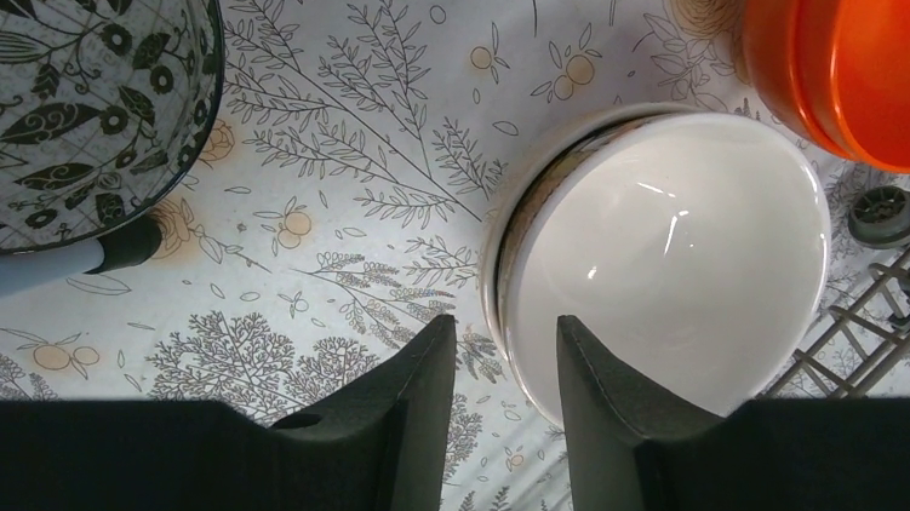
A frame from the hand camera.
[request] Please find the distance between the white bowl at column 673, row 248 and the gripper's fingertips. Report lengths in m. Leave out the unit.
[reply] 0.100
